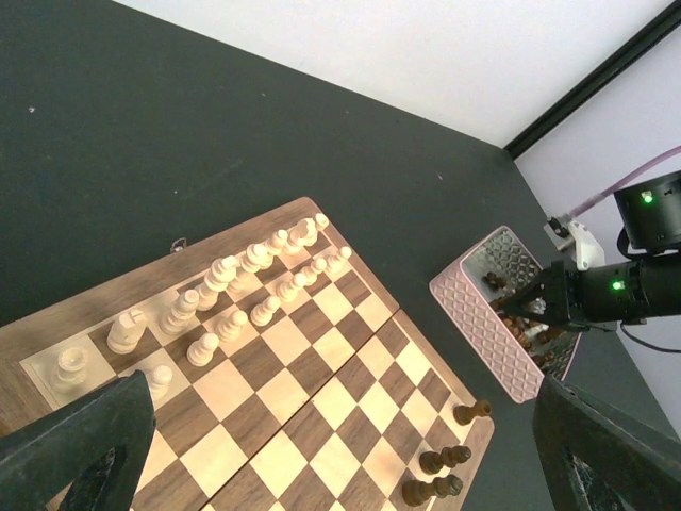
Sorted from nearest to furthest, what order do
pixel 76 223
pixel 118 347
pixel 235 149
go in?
pixel 118 347 < pixel 76 223 < pixel 235 149

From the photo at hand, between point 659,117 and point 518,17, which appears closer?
point 518,17

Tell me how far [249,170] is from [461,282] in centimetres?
25.4

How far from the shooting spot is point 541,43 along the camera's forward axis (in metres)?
0.707

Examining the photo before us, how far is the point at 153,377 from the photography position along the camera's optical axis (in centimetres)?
22.6

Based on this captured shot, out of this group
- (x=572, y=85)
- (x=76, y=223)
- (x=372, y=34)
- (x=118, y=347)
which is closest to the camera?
(x=118, y=347)

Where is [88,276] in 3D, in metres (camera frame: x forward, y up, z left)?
(0.281, -0.012, 0.172)

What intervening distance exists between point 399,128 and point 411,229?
22.0cm

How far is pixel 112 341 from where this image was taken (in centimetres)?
23.9

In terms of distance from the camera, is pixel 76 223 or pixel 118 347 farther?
pixel 76 223

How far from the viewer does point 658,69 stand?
0.739 meters

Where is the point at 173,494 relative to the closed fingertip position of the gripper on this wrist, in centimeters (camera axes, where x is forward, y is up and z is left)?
(12.7, -9.4, 9.1)

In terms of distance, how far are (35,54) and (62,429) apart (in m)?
0.415

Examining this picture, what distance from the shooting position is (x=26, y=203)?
284 mm

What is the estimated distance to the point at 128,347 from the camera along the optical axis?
0.797 feet

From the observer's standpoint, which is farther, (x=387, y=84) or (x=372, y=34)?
(x=387, y=84)

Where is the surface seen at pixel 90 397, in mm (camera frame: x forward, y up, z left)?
(78, -26, 47)

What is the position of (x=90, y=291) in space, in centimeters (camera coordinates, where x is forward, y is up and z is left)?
(25.5, -2.0, 15.5)

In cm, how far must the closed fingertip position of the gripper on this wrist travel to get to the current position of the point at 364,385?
24.6

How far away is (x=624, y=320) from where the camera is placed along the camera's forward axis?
0.402 meters

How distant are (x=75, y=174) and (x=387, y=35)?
483 mm

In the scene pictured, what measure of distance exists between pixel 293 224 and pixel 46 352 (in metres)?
0.213

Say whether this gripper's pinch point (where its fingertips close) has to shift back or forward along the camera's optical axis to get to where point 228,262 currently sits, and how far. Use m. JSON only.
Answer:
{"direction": "forward", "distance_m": 0.159}

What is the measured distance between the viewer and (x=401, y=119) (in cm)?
69.3

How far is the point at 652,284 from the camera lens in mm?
370

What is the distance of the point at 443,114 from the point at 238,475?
2.386 ft

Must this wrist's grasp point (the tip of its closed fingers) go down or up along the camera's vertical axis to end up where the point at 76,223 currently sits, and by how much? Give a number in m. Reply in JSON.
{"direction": "up", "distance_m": 0.058}
